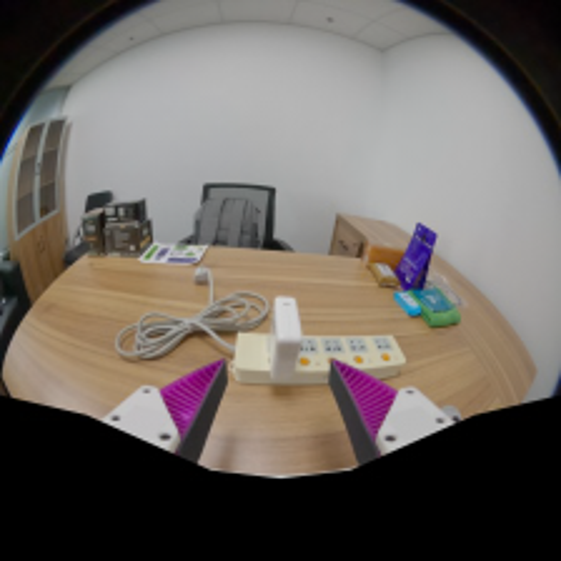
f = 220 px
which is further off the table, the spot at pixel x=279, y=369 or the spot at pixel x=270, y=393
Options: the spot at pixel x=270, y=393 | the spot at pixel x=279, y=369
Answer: the spot at pixel x=279, y=369
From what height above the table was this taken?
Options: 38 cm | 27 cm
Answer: 27 cm
